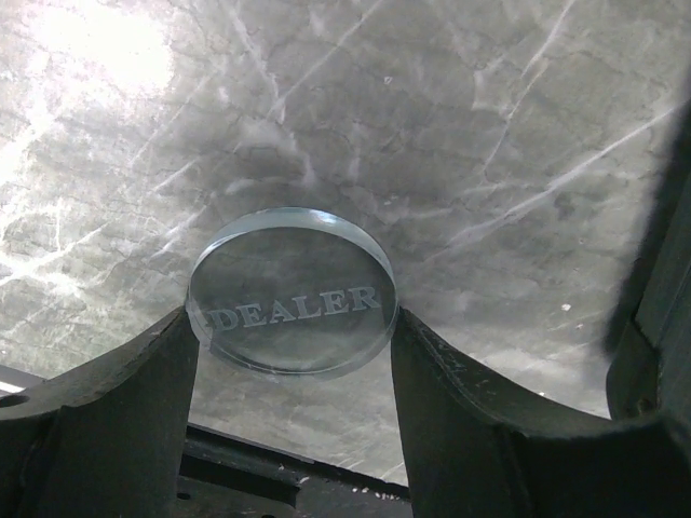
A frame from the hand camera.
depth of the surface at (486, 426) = 6.6 cm
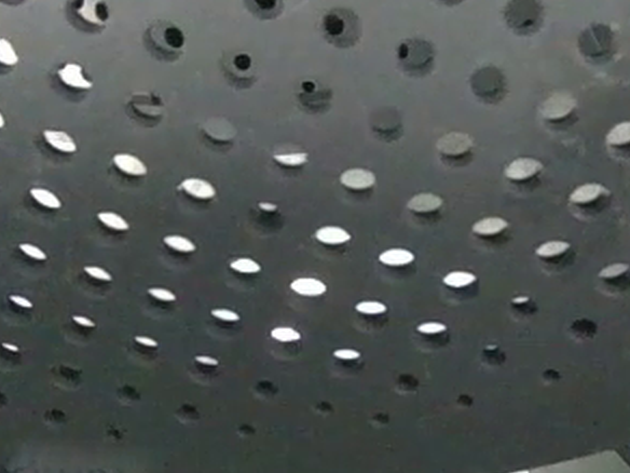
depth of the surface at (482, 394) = 6.7 cm
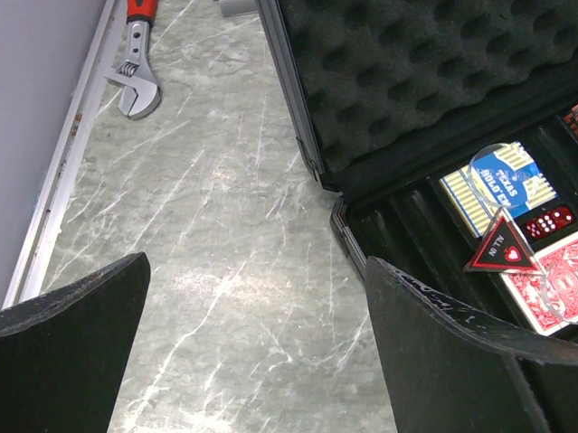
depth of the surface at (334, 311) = 37.8 cm
